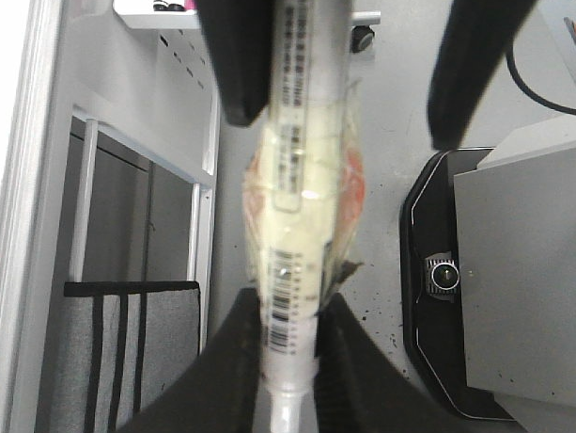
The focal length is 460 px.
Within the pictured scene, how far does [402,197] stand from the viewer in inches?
41.03

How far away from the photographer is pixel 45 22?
283mm

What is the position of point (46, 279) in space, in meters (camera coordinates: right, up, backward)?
(-0.155, -0.040, -0.303)

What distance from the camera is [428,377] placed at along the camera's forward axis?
917 millimetres

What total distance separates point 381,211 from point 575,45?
68.2cm

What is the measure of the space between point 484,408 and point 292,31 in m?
0.891

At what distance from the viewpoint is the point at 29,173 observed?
272 millimetres

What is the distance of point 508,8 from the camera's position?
6.2 centimetres

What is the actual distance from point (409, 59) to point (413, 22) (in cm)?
9.9

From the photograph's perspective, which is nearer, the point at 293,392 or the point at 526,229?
the point at 293,392

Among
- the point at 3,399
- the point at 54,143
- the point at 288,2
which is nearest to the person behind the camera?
the point at 288,2

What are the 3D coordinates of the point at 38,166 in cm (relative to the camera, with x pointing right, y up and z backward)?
(-14.7, 3.0, -27.4)

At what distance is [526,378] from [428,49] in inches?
30.24

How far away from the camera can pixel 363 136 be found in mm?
1075

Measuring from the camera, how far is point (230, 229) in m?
1.085

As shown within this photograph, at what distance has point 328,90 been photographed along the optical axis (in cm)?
8.0

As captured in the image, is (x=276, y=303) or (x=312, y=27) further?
(x=276, y=303)

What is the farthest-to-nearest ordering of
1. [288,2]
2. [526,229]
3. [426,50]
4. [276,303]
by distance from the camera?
[426,50] → [526,229] → [276,303] → [288,2]

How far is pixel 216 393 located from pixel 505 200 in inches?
27.45

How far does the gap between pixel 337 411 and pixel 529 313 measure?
2.028 feet

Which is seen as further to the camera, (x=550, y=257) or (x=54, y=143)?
(x=550, y=257)

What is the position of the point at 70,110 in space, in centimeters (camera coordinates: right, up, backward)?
(-15.5, 7.6, -33.2)

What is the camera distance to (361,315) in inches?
39.88
